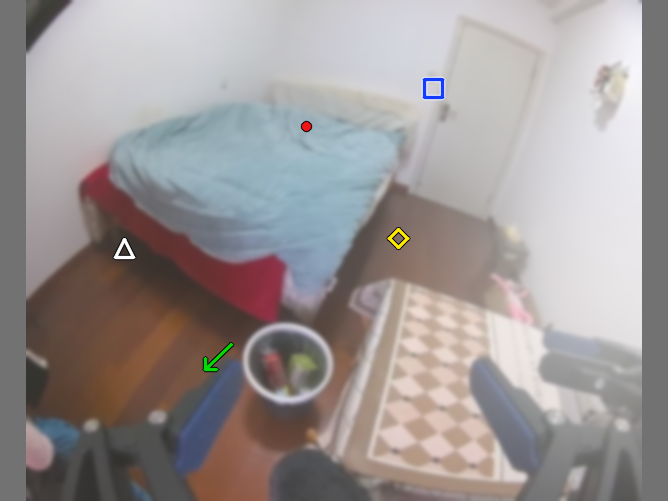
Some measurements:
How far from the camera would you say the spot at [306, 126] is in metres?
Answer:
1.97 m
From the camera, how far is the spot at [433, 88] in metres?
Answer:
2.19 m
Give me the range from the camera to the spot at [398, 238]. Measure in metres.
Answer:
1.94 m
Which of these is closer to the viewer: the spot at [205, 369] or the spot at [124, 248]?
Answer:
the spot at [205, 369]
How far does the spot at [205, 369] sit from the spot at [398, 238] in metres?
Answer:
1.51 m
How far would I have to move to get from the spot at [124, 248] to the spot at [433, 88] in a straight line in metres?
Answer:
2.81 m
